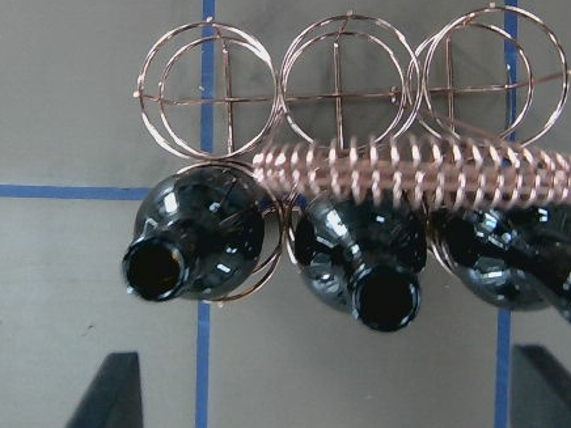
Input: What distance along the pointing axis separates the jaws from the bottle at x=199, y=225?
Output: 0.111 m
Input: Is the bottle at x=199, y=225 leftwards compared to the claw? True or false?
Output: true
